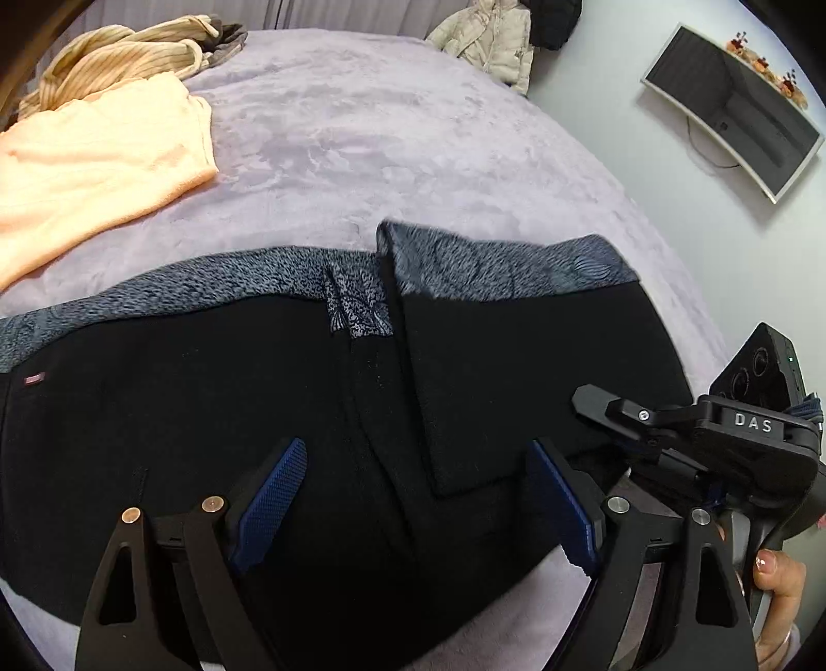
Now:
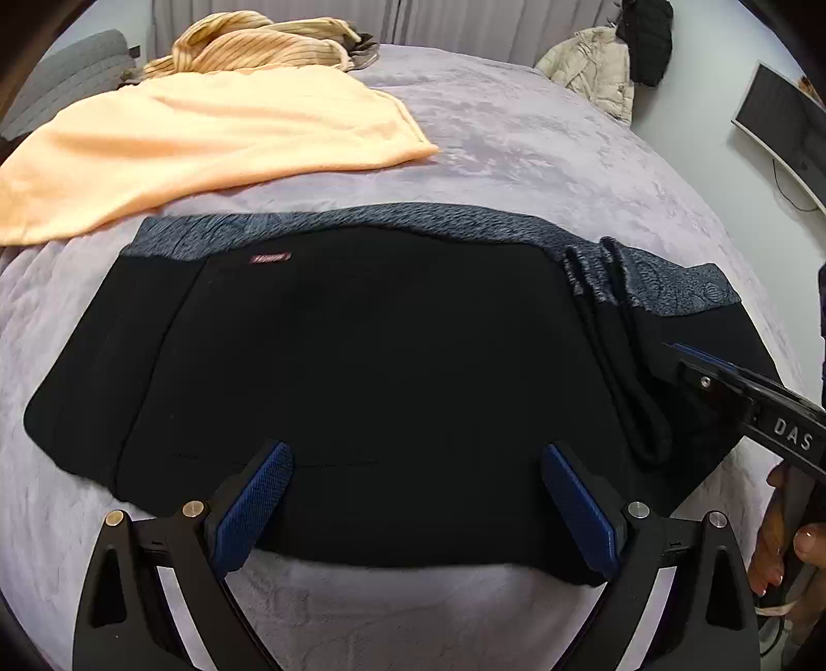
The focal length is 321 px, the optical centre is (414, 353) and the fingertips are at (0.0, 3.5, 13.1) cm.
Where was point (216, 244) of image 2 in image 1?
[17, 353]
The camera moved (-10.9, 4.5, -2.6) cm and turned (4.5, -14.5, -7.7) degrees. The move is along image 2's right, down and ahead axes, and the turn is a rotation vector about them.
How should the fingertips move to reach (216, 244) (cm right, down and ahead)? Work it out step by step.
Match in image 1: (17, 353)
Lens distortion: too large to triangulate
Estimated depth ≈ 17.1 cm
Right of the camera ≈ -12.9 cm
Down from the camera ≈ -7.1 cm
From the fingertips = (right, down, depth) − fingertips = (-12.9, -7.1, 17.1) − (0.0, 3.5, 13.1) = (-12.9, -10.6, 4.0) cm
Would the fingertips close on that exact spot? no
